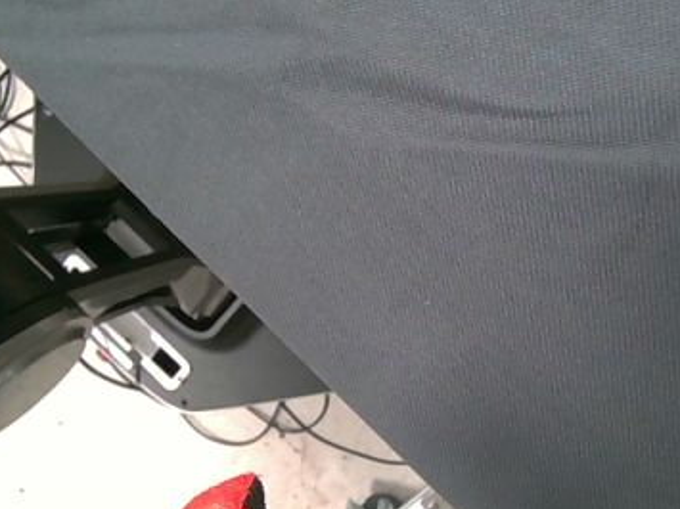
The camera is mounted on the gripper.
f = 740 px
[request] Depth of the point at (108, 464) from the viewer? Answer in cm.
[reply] 164.5 cm
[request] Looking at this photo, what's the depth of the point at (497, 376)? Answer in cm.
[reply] 17.3 cm
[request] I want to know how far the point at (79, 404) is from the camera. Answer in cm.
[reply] 162.3 cm
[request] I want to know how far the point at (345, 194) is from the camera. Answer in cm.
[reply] 17.5 cm
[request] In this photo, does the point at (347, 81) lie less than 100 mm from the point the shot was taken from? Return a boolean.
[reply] False
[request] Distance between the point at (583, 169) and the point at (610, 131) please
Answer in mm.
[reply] 9 mm
